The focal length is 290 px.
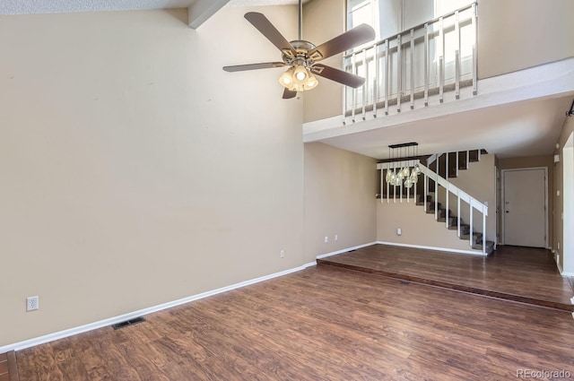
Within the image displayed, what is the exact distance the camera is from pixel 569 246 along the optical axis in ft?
14.4

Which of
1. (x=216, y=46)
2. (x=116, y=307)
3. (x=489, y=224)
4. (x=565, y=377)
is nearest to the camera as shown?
(x=565, y=377)

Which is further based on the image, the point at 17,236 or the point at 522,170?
the point at 522,170

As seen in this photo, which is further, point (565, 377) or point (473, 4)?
point (473, 4)

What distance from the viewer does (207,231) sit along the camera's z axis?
13.1 feet

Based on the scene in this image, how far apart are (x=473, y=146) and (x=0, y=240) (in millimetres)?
7334

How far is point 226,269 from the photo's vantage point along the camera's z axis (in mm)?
4203

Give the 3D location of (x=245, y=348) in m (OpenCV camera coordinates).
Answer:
(-0.37, 1.41, 2.60)

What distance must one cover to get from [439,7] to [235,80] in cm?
320

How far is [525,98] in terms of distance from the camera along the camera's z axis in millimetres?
3166

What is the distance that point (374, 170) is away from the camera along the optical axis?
7.67 m

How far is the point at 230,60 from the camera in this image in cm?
432

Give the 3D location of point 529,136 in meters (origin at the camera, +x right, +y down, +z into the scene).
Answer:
(4.19, -0.93, 5.02)

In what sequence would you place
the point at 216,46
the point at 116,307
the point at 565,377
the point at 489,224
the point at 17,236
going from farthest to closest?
the point at 489,224, the point at 216,46, the point at 116,307, the point at 17,236, the point at 565,377

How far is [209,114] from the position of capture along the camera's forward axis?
13.3ft

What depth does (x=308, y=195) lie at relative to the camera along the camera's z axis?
5559 millimetres

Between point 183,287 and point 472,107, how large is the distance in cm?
423

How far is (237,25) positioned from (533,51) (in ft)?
12.5

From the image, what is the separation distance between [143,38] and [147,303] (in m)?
3.10

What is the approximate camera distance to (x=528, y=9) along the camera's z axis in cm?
320

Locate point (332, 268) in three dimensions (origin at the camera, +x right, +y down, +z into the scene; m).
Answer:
(0.85, 1.47, 5.47)

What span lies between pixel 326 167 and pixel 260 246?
226 cm

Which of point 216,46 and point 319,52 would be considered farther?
point 216,46
